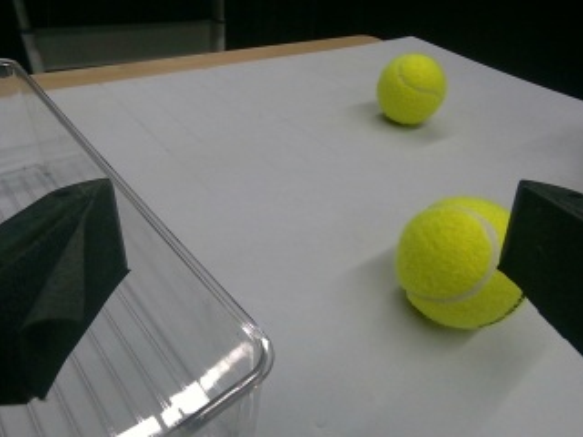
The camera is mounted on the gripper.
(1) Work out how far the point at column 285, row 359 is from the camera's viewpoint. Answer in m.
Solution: 0.187 m
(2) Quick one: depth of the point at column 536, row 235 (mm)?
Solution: 82 mm
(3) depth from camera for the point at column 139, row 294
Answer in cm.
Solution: 20.6 cm
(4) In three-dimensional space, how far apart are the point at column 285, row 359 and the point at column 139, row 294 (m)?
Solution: 0.083 m
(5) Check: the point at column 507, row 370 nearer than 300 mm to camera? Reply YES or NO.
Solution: YES
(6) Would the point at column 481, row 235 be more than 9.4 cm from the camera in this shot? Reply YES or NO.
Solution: YES
